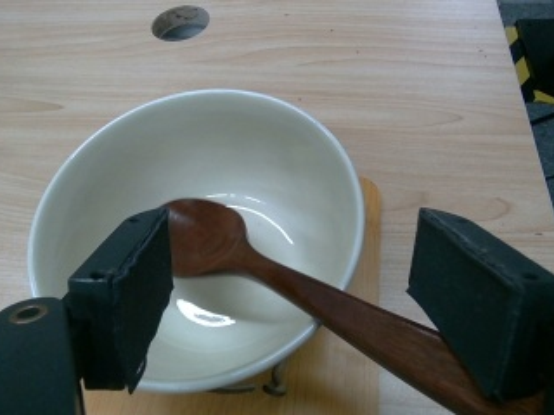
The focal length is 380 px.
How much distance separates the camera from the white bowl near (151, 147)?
171 mm.
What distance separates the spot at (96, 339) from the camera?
67 mm.
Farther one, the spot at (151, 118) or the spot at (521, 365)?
The spot at (151, 118).
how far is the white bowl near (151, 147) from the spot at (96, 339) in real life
119 mm.
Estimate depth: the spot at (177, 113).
167 mm.
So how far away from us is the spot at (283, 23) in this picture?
300 mm.
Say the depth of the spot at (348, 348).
169 mm.
